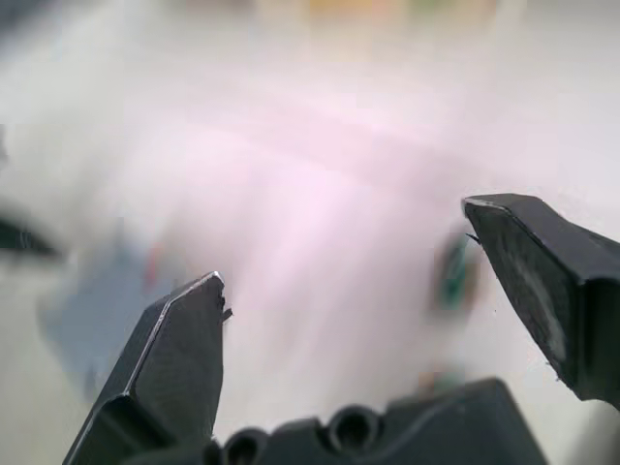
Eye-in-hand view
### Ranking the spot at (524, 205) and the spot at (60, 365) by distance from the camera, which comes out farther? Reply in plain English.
The spot at (60, 365).

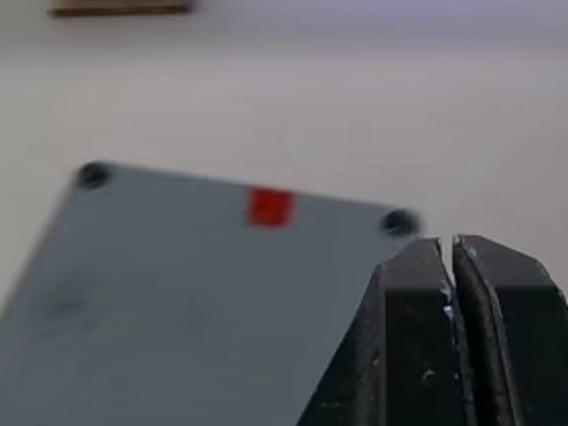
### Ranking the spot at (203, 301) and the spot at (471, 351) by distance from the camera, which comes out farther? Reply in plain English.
The spot at (203, 301).

